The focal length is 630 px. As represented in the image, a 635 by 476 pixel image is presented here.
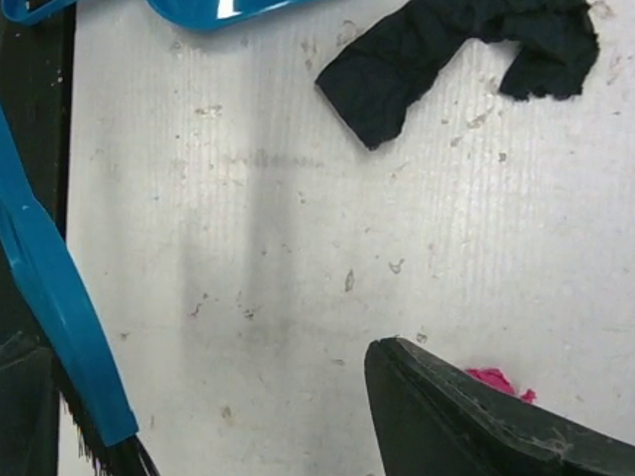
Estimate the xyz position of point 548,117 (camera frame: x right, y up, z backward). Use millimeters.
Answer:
(105, 56, -318)

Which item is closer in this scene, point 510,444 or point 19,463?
point 510,444

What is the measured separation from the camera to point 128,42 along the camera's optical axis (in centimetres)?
33.2

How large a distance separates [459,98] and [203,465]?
9.06 inches

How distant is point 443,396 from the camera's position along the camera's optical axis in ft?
0.351

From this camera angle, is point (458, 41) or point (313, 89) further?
point (313, 89)

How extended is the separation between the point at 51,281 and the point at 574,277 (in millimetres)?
254

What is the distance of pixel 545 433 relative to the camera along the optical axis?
3.62 inches

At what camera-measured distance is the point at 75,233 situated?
0.337 meters

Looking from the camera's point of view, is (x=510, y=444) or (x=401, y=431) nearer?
(x=510, y=444)

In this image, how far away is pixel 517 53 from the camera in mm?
317

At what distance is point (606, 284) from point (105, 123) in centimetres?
26.2

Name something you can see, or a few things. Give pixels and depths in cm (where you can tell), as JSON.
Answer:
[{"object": "black strip", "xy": [460, 16], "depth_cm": 30.0}, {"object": "magenta scrap", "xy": [497, 383]}]

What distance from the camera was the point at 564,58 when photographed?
11.88 inches

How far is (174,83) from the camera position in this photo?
0.331m

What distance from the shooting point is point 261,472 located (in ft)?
1.090

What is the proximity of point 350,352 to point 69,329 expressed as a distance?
20.6 cm

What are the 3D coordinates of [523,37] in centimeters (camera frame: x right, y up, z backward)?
(8.8, 8.8, -30.0)
